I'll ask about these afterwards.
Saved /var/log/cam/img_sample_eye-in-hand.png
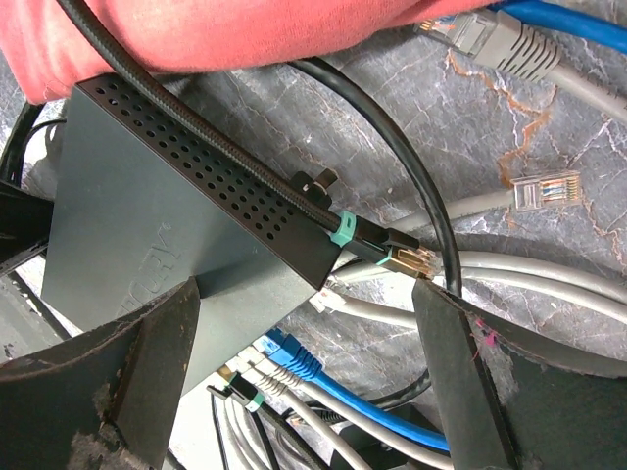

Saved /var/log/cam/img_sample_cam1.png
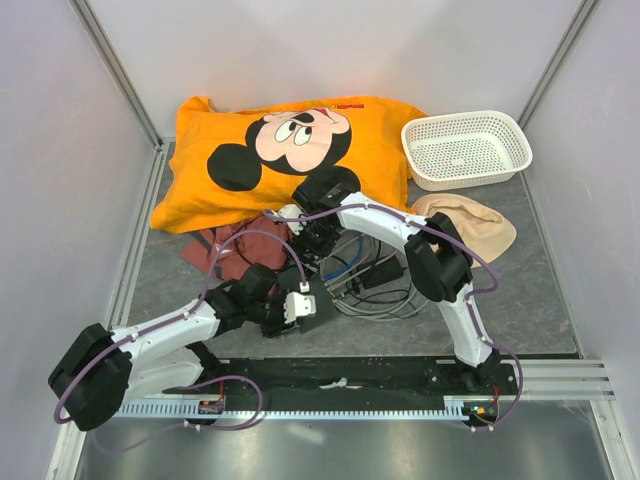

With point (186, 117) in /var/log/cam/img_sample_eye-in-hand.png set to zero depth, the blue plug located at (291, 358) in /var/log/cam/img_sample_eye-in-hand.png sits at 5.4 cm.
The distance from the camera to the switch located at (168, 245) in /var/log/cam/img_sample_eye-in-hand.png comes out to 14.5 cm.
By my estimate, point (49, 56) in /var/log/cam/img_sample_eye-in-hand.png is 12.6 cm from the camera.
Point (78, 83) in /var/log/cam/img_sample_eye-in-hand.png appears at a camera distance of 11.9 cm.
